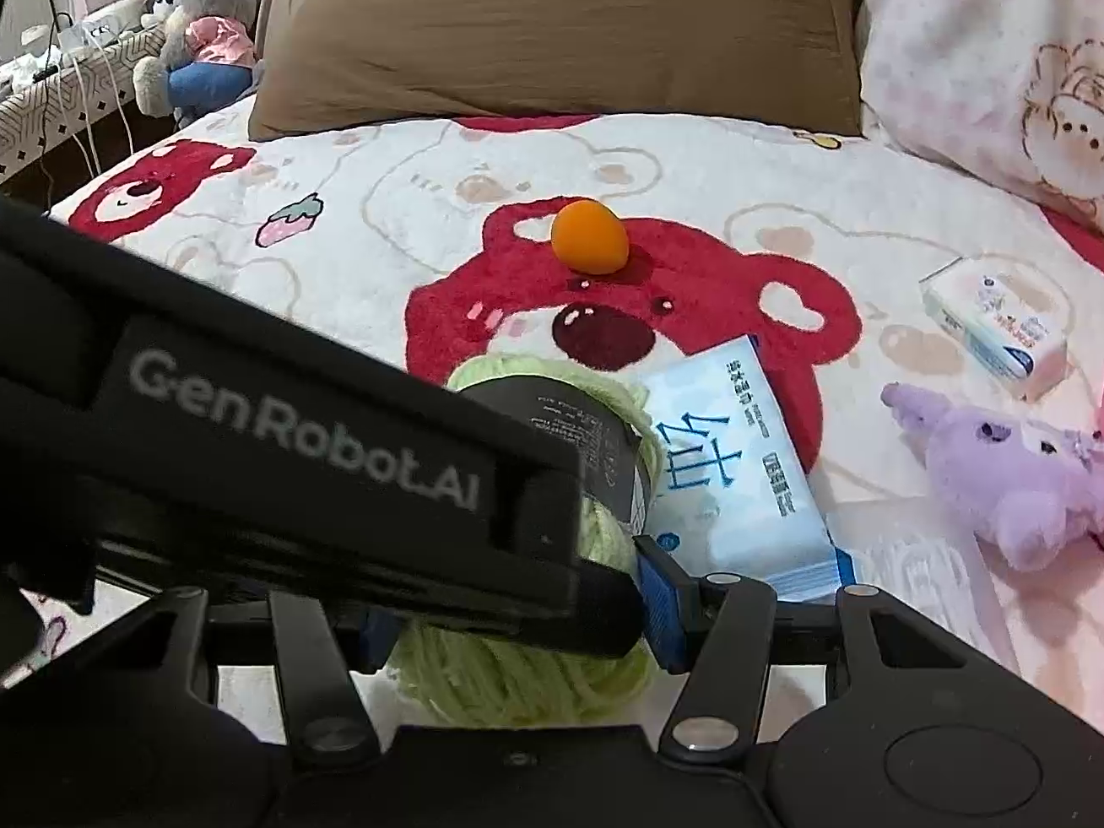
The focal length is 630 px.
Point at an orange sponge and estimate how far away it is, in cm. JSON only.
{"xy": [589, 239], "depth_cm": 31.5}
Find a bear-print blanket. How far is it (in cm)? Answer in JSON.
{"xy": [402, 243], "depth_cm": 39.1}
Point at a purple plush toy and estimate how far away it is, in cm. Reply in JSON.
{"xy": [1030, 487], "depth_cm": 14.6}
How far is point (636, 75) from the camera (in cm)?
44.4
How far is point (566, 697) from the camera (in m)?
0.12
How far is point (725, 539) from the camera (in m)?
0.18
